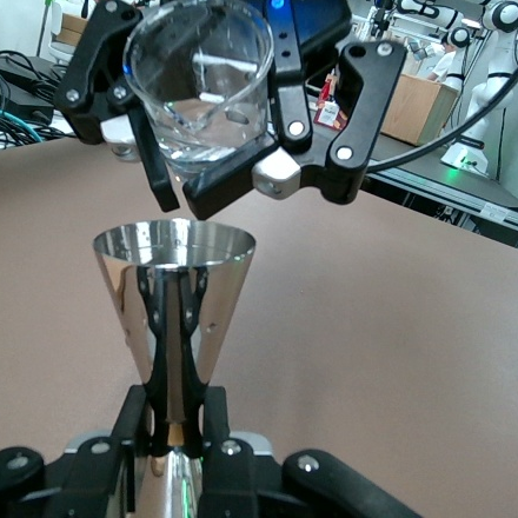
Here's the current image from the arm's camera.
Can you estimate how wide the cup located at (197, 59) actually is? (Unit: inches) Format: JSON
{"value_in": 2.2}
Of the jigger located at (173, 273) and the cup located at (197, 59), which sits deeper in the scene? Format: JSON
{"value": "cup"}
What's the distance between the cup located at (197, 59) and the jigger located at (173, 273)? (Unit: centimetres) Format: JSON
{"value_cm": 11.0}
